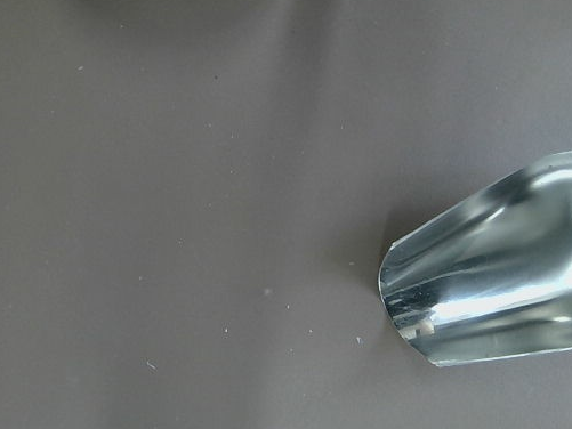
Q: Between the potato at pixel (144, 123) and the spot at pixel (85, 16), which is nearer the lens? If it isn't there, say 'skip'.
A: skip
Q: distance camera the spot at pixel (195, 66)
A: around 30.5 centimetres
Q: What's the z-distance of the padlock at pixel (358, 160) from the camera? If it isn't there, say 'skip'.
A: skip
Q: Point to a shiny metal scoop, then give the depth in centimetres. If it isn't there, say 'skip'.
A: (532, 261), 26.6 centimetres
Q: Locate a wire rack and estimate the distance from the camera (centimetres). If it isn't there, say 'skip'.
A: skip
